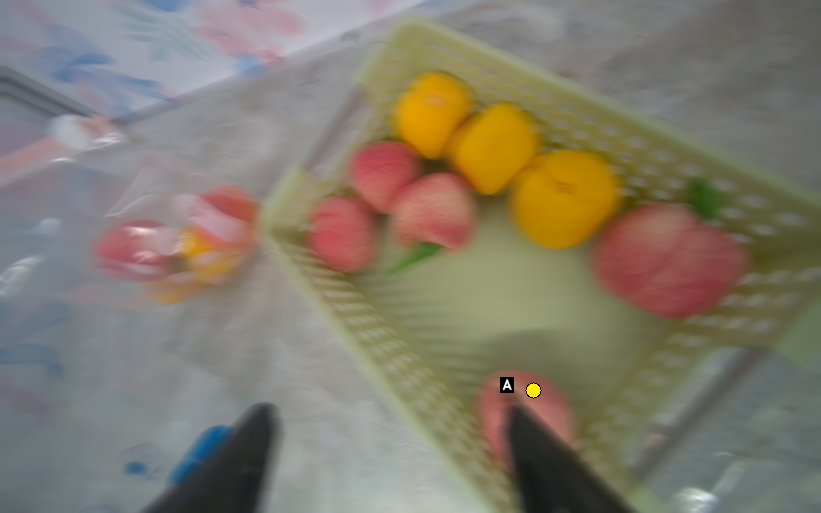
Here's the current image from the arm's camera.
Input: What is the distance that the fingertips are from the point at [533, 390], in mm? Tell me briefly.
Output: The Euclidean distance from the gripper fingertips to the point at [533, 390] is 134 millimetres.
